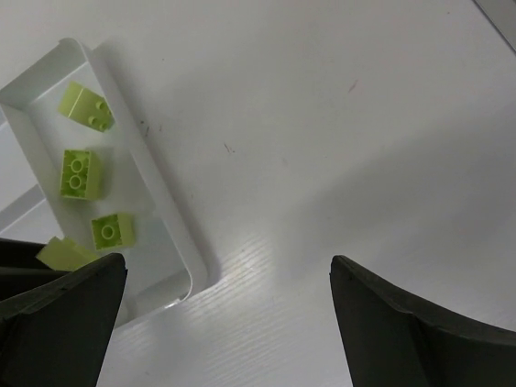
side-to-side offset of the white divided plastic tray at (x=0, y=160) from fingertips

Probably 26.2 cm to the left.

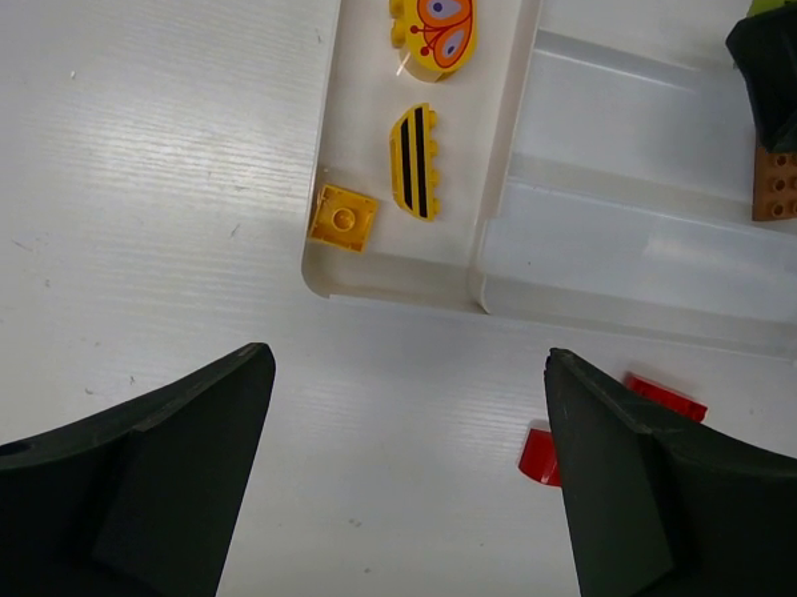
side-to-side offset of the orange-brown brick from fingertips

Probably 24.1 cm to the right.

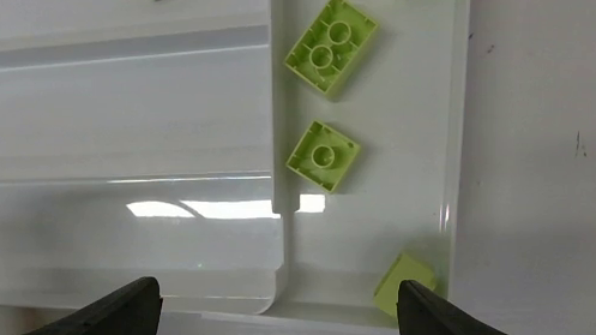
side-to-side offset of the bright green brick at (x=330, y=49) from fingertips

Probably 2.4 cm to the right.

